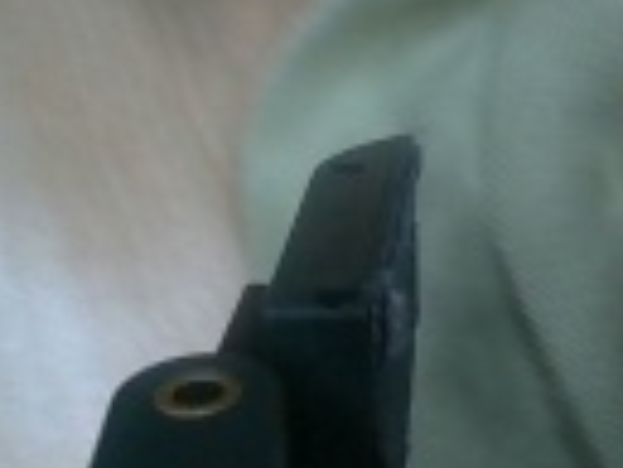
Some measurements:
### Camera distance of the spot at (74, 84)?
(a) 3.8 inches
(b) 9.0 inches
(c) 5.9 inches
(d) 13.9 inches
(c) 5.9 inches

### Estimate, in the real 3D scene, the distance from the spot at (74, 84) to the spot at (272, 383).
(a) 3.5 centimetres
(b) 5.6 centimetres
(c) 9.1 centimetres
(c) 9.1 centimetres

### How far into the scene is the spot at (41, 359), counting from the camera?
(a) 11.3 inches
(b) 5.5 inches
(b) 5.5 inches

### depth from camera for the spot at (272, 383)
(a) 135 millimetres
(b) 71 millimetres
(b) 71 millimetres

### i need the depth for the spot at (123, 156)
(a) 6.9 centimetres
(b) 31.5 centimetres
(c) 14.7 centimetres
(c) 14.7 centimetres

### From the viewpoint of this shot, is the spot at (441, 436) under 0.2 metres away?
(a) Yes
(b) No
(a) Yes

